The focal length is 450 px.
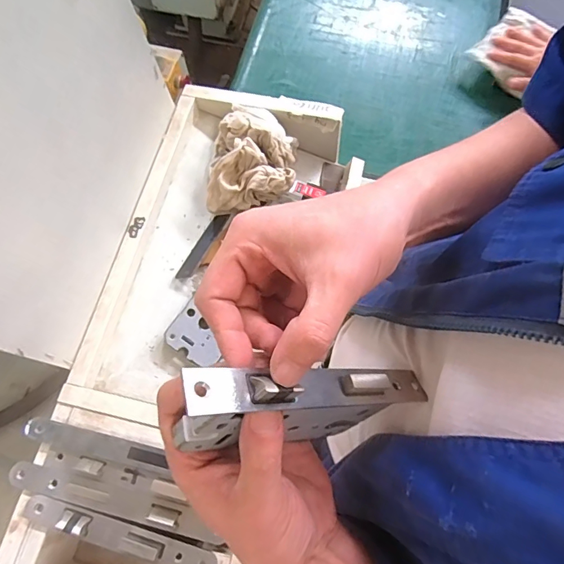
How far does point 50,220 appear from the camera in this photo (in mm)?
374

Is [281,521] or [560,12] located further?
[560,12]

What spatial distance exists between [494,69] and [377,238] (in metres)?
0.810

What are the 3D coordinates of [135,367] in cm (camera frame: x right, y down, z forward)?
(-15.5, 9.0, 47.7)

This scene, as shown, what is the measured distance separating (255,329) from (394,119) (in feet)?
2.438

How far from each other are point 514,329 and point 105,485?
0.372 metres

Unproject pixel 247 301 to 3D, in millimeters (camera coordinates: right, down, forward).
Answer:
(-19, 11, 246)

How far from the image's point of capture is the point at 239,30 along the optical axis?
2.023 m

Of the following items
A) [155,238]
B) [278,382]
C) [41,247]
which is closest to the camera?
[278,382]

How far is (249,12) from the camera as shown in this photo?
2089 mm

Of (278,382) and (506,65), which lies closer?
(278,382)

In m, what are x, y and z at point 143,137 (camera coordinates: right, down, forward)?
(-0.155, -0.162, 0.497)

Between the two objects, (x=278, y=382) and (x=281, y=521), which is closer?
(x=278, y=382)

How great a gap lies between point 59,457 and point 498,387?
0.386 metres

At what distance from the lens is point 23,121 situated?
0.322 m

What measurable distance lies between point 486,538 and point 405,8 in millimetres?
1050

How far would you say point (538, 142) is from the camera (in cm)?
29.4

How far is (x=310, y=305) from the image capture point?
0.212 meters

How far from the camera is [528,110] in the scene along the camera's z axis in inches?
12.05

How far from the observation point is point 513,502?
0.186 metres

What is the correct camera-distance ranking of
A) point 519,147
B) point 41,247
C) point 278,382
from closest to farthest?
1. point 278,382
2. point 519,147
3. point 41,247

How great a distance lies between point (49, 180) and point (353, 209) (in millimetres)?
268

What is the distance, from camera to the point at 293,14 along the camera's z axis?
0.935 m
